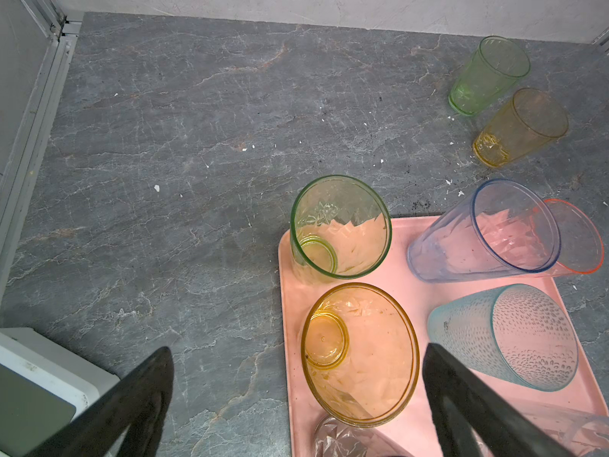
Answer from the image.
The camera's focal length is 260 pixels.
Prompt: For this image, determine the depth of pixel (127, 39). Answer in inches.
Response: 16.3

Prompt: Q: distance between pixel (146, 198) and pixel (283, 430)? Answer in inches.
Response: 12.1

Prompt: Taking depth into account, what's the distance between pixel (317, 174) and pixel (566, 139)? Answer in inches.
Response: 19.3

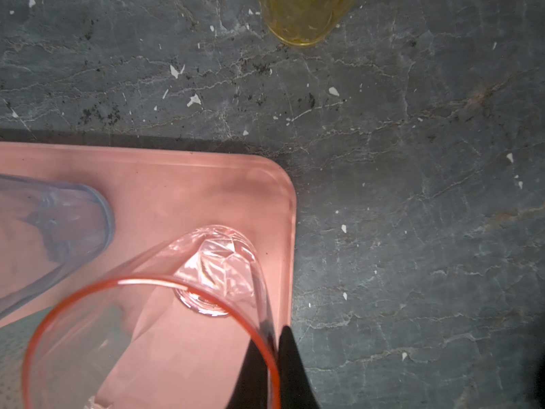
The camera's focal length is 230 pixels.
Prompt: For this image, determine the depth of pixel (295, 304). Answer in inches.
Response: 7.9

Prompt: Q: distance between pixel (450, 377) and pixel (295, 304)? Answer in inches.
Response: 6.4

Prompt: Taking depth into account, what's the distance between pixel (527, 307) and pixel (282, 349)? Answer in inches.
Response: 10.6

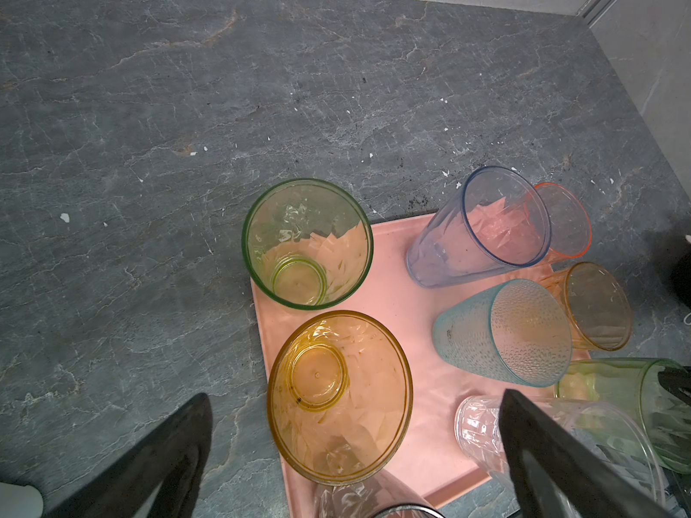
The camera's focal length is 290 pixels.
Prompt: For this image, determine the depth of pixel (88, 67). Answer in inches.
Response: 13.2

Prompt: Q: distance between pixel (68, 409) and pixel (543, 112)? Answer in inches.
Response: 28.5

Prompt: Taking depth into account, what's the distance between pixel (664, 125) and pixel (88, 67)? Answer in inches.
Response: 39.3

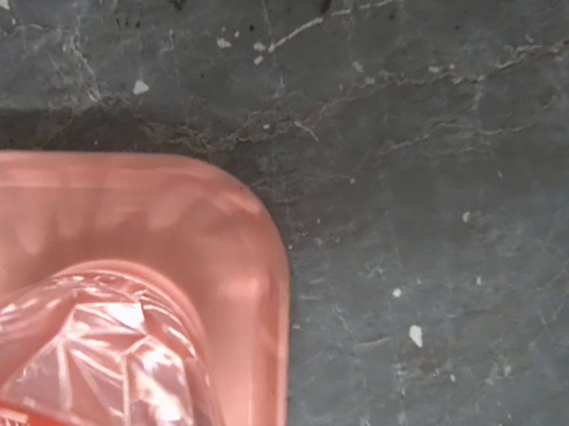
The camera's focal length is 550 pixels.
Prompt: For this image, determine the depth of pixel (132, 29). Answer in inches.
Response: 6.1

Prompt: Q: distance between pixel (132, 29) and pixel (529, 81)? Answer in inches.
Response: 4.7

Prompt: Taking depth into account, what's the distance between pixel (137, 160) and pixel (10, 244)? Answer in inches.
Response: 1.7

